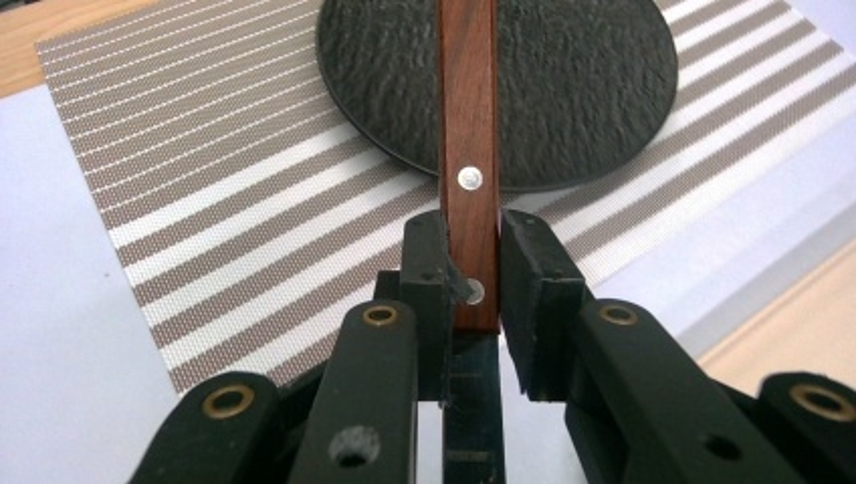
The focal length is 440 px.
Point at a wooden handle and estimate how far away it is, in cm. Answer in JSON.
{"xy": [473, 152], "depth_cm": 10.0}
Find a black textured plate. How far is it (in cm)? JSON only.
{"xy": [586, 49], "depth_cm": 26.5}
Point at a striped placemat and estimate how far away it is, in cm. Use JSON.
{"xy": [257, 206], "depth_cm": 22.5}
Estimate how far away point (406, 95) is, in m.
0.243
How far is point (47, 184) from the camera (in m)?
0.223
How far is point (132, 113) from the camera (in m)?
0.243
